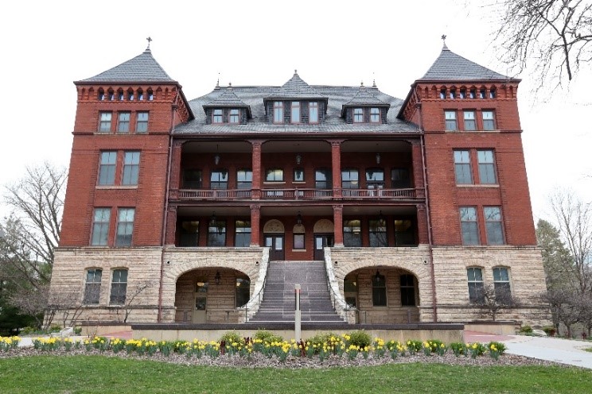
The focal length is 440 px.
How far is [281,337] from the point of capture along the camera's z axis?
12453 mm

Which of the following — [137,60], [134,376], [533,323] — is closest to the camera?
[134,376]

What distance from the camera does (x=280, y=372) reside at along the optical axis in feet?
31.1

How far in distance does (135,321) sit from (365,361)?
51.8 feet

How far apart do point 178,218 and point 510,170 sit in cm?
2052

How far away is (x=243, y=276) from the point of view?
88.1 feet

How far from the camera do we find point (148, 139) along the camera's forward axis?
25.9 meters

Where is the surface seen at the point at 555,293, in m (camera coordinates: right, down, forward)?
(12.40, 4.61, 20.91)

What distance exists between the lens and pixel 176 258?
2422 cm

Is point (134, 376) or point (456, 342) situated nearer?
point (134, 376)

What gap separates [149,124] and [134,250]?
25.0 feet

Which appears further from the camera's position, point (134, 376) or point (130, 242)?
point (130, 242)

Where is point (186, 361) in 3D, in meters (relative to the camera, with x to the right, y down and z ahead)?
(-2.68, 4.03, 10.75)

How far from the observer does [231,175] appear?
2914 centimetres

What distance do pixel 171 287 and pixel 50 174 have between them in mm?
19598

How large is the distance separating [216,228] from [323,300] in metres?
11.1

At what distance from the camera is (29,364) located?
10.0 m

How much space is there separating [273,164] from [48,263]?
2326cm

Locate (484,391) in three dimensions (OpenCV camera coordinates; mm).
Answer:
(3422, 3538, 7969)

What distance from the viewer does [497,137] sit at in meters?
25.9

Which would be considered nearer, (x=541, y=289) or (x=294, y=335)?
(x=294, y=335)

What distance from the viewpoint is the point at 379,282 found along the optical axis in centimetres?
2709

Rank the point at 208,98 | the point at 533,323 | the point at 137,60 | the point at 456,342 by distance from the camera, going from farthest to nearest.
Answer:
the point at 208,98, the point at 137,60, the point at 533,323, the point at 456,342
